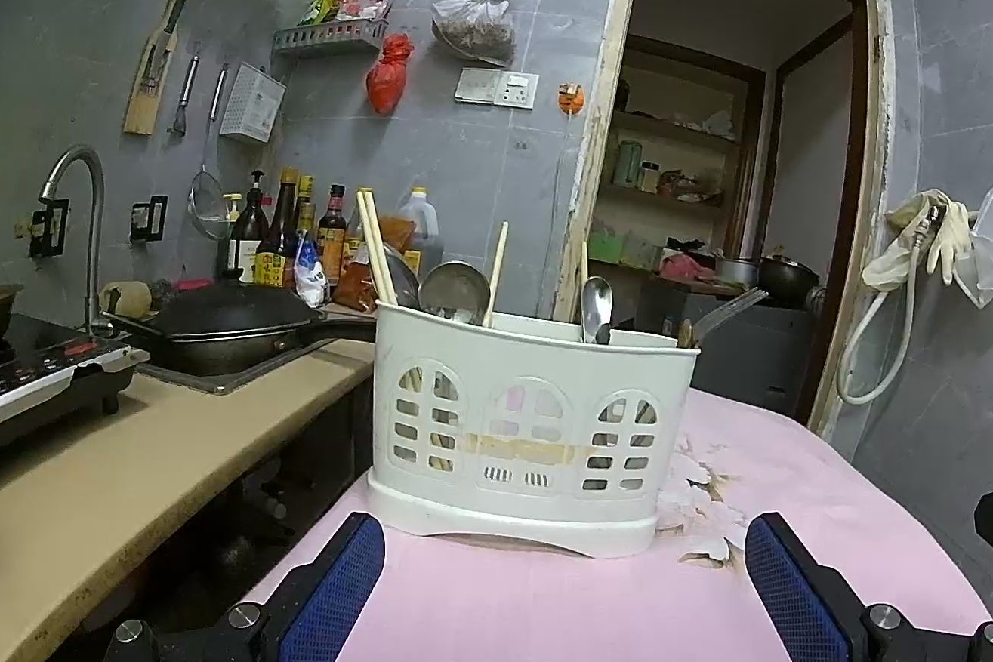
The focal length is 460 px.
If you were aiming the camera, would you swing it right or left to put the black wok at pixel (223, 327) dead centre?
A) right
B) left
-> B)
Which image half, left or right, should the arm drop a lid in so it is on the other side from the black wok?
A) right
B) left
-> A)
